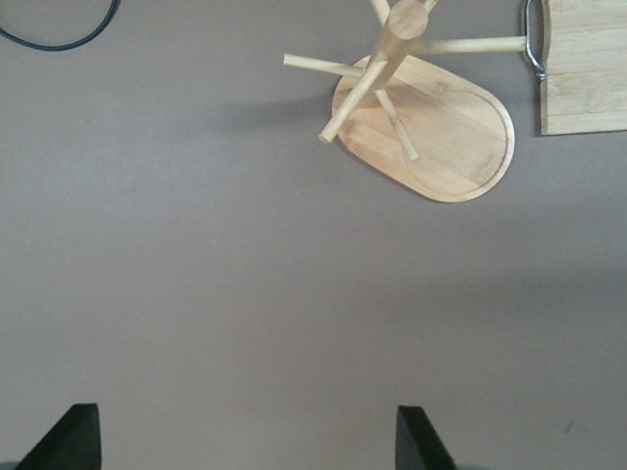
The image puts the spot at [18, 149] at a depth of 611 millimeters.
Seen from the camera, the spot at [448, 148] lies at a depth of 598 millimeters.
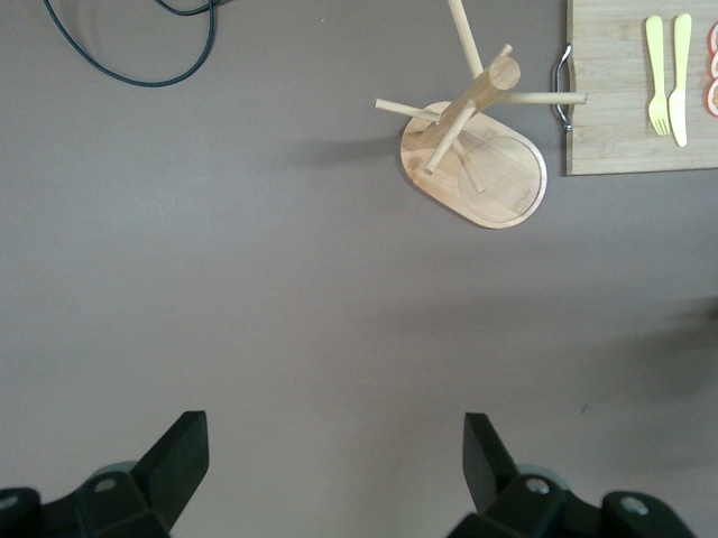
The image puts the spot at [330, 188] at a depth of 612 millimeters.
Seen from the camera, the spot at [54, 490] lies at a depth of 647 millimeters.
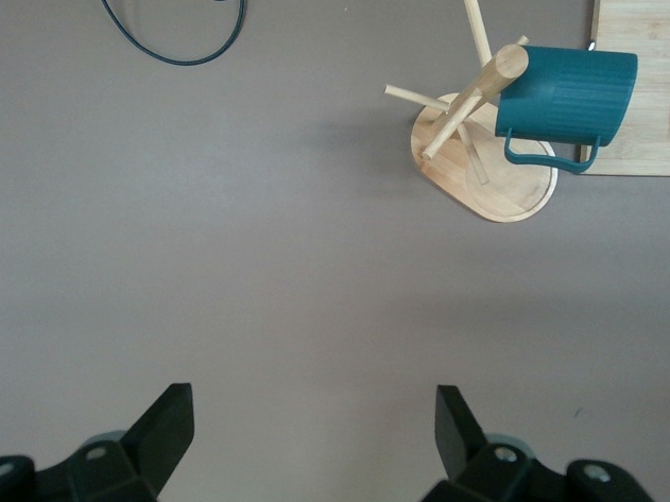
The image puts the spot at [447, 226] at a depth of 601 millimeters.
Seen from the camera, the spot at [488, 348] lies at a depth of 618 millimeters.
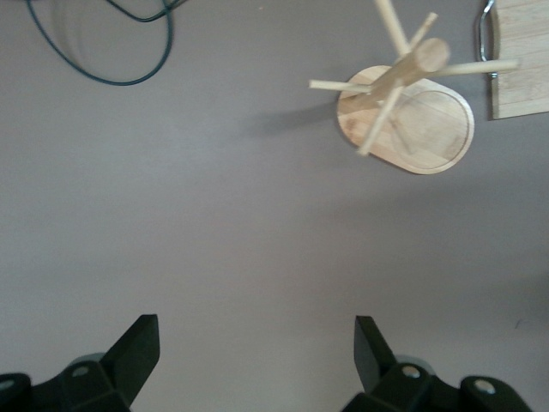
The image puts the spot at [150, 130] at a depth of 560 millimeters.
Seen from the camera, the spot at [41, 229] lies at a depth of 605 millimeters.
